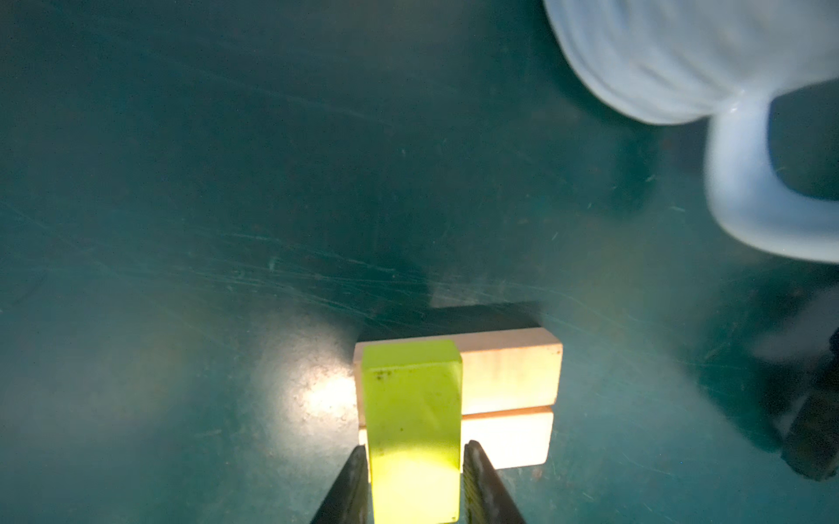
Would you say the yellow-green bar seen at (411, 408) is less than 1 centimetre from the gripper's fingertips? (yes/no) no
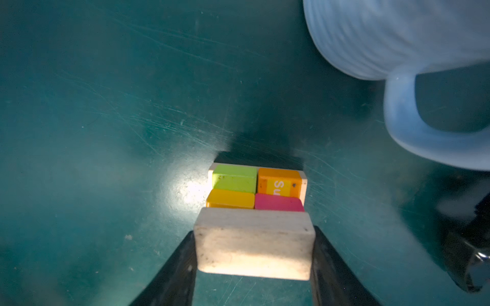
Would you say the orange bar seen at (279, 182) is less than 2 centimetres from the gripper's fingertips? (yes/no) no
